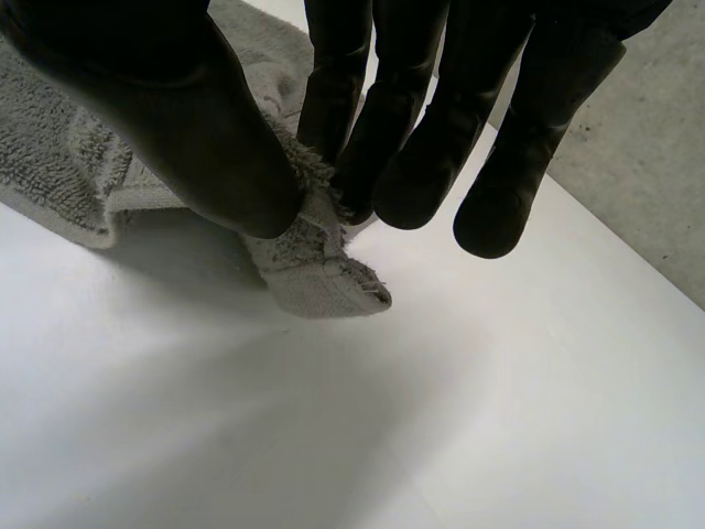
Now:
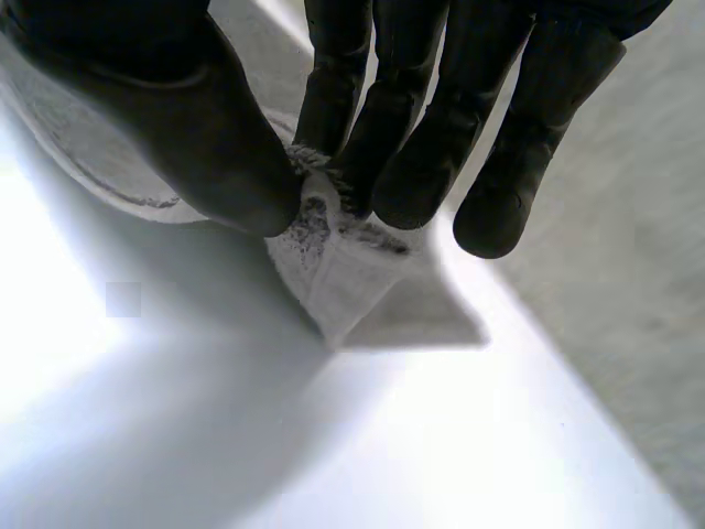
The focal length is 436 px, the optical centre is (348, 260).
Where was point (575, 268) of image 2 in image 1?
[652, 177]
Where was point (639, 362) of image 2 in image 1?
out of view
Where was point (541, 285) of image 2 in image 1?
[620, 200]
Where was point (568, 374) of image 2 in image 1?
[659, 276]
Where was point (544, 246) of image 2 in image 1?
[618, 162]
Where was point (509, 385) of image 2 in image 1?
[605, 275]
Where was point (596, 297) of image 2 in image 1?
[677, 199]
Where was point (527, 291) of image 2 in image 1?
[606, 208]
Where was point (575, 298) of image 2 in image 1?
[656, 205]
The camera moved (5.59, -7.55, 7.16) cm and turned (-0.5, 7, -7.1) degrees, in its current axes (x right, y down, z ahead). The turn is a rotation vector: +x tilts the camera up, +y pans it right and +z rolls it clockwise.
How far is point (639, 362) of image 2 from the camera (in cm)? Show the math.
In image 1: out of view, so can't triangulate
Estimated depth ≈ 48.4 cm
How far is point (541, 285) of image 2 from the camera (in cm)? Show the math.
In image 1: (620, 200)
Lens distortion: small
Corrected for the turn = (620, 200) rotated by (0.5, -7, 7.1) degrees = (556, 229)
Disparity in y = 229 - 285 = -56 px
Pixels from centre = 229 - 260 = -31 px
Depth = (focal length × move down - pixels from centre × move ahead) / disparity = (436 × (-7.55) - (-31) × 7.16) / (-56) = (-3291.8 - (-221.96)) / (-56) = -3069.84 / (-56) = 54.8 cm
